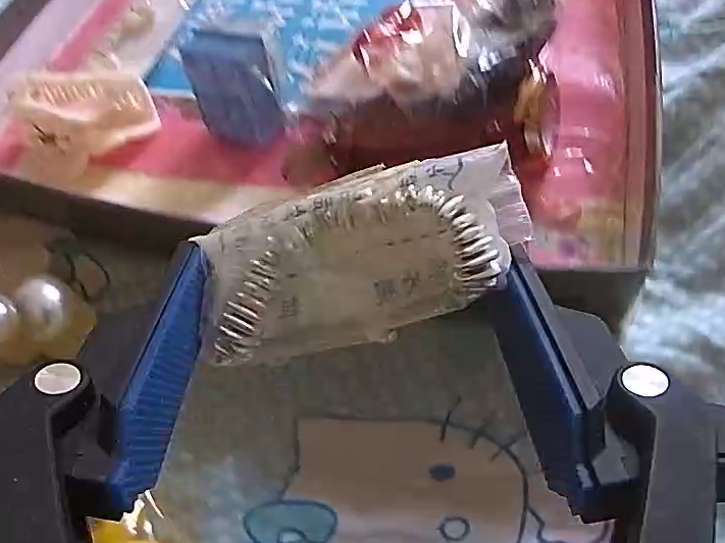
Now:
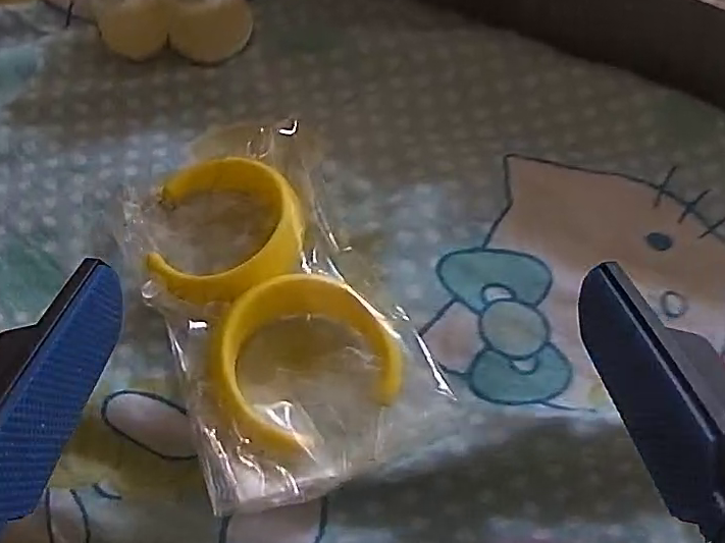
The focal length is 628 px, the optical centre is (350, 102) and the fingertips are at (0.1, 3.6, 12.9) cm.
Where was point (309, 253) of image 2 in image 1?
[135, 527]
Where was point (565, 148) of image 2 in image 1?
[350, 400]
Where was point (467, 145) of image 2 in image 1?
[264, 411]
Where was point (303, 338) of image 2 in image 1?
out of view
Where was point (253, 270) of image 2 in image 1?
[103, 537]
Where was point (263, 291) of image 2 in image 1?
out of view
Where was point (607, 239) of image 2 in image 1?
[389, 478]
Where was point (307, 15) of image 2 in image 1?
[137, 310]
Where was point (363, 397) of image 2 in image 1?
out of view
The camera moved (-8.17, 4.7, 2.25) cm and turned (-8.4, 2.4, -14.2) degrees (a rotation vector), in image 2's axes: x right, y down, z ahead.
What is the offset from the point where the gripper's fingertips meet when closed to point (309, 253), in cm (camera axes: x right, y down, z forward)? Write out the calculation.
Same point in image 1: (135, 527)
Lens distortion: too large to triangulate
Depth: about 14.0 cm
Right of the camera = (x - centre x) * depth / focal length = (309 - 350) * 14.0 / 628 = -0.9 cm
Down from the camera = (y - centre y) * depth / focal length = (253 - 102) * 14.0 / 628 = 3.4 cm
From the fingertips = (right, down, depth) - fingertips = (-0.9, 3.4, 14.0) - (0.1, 3.6, 12.9) = (-1.0, -0.2, 1.1) cm
Would the fingertips close on that exact spot? maybe
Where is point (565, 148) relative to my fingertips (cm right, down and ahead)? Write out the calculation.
Same point in image 1: (350, 400)
Lens distortion: large, but it mostly cancels out here
Without the rotation = (350, 400) rotated by (8.4, -2.4, 14.2) degrees = (266, 284)
Parallax in x = 266 - 565 = -299 px
Pixels from centre = 266 - 350 = -84 px
Depth = (focal length * move right - pixels from centre * move ahead) / parallax = (628 * (-8.17) - (-84) * 2.25) / (-299) = (-5130.76 - (-189)) / (-299) = -4941.76 / (-299) = 16.5 cm
Right of the camera: about 5.9 cm
Down from the camera: about 1.2 cm
From the fingertips = (right, down, depth) - fingertips = (5.9, 1.2, 16.5) - (0.1, 3.6, 12.9) = (5.8, -2.4, 3.6) cm
Would the fingertips close on that exact spot? no
